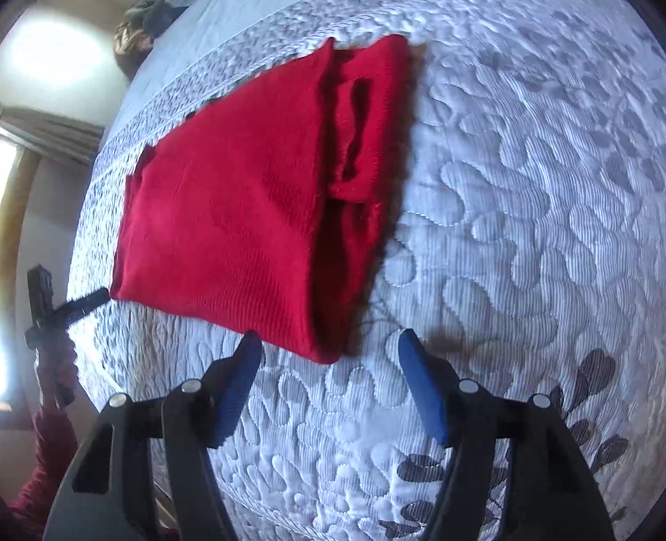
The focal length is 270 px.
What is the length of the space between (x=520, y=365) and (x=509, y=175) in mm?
97

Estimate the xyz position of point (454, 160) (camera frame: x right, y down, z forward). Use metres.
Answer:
(0.068, -0.061, 0.130)

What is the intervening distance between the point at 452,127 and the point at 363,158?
59 millimetres

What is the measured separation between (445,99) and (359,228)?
105 millimetres

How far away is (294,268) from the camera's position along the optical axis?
16.7cm

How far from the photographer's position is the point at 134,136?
17.66 inches

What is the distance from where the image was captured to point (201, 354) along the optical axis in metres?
0.213

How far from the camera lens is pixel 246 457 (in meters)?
0.173

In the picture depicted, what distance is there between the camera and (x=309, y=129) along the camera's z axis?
177 millimetres

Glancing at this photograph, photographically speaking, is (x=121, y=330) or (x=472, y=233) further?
(x=121, y=330)

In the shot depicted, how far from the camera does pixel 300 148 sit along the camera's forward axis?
0.179 meters

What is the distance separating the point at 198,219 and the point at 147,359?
198mm

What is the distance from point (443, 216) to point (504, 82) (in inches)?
4.36

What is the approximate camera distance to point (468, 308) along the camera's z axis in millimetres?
117

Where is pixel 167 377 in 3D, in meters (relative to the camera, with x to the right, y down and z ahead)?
(-0.184, 0.120, 0.240)

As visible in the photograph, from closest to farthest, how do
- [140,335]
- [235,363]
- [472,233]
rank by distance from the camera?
[235,363]
[472,233]
[140,335]

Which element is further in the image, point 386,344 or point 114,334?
point 114,334

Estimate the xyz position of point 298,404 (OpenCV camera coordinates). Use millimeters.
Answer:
(-22, 88, 160)

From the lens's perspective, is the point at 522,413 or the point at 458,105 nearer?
the point at 522,413

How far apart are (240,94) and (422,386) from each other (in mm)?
309

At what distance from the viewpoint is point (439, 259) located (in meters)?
0.128

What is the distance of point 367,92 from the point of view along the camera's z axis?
0.156m

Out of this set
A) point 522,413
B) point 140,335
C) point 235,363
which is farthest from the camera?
point 140,335
